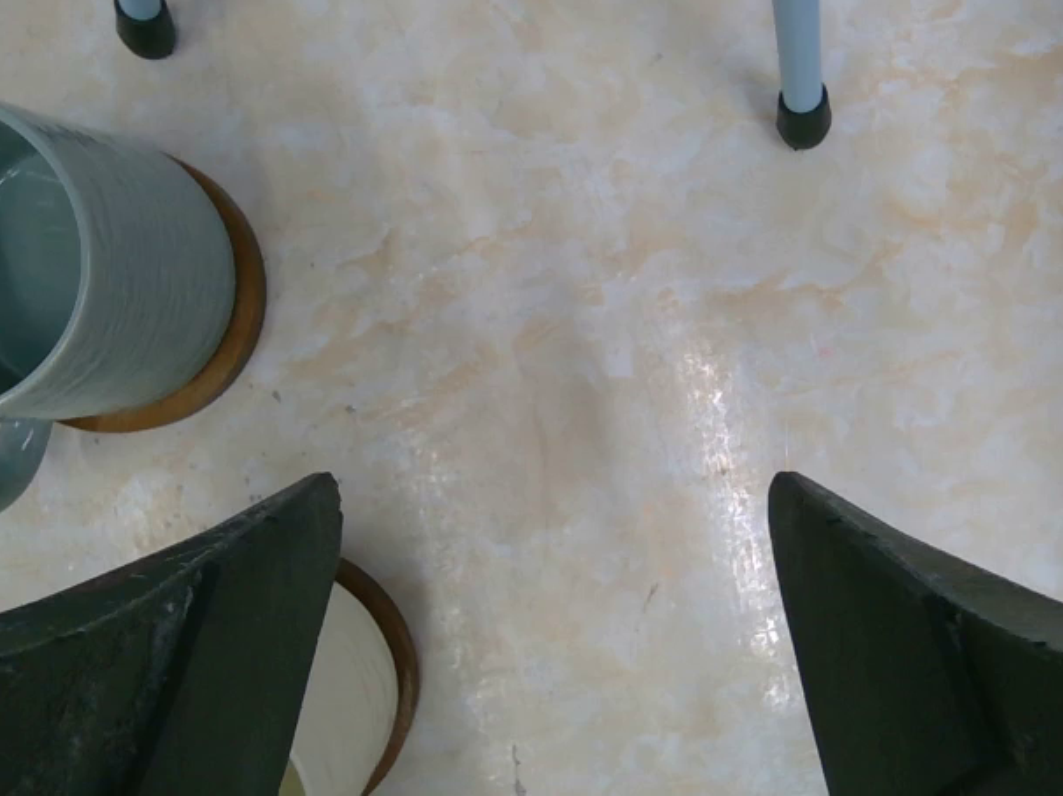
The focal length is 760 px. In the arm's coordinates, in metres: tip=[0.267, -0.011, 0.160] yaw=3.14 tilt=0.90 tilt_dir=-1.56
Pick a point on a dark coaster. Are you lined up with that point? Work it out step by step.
Dark coaster: pixel (400, 651)
Spot straight below the gripper: (566, 446)
Gap right in the picture ≈ -0.064 m
Gap up in the picture ≈ -0.079 m
Picture right, in the arm's axes = (cos(yaw), sin(yaw)) = (cos(3.14), sin(3.14)) = (-1.000, 0.002)
Picture up, in the arm's axes = (-sin(yaw), cos(yaw)) = (-0.002, -1.000)
Move = gap right × picture right + gap up × picture up = -0.064 × (-1.000, 0.002) + (-0.079) × (-0.002, -1.000) = (0.064, 0.079) m
New position = tip + move = (0.267, -0.011) + (0.064, 0.079) = (0.331, 0.068) m
Length of the move = √(0.064² + 0.079²) = 0.102 m
Lined up (within 0.02 m)? 0.102 ≥ 0.02, so no
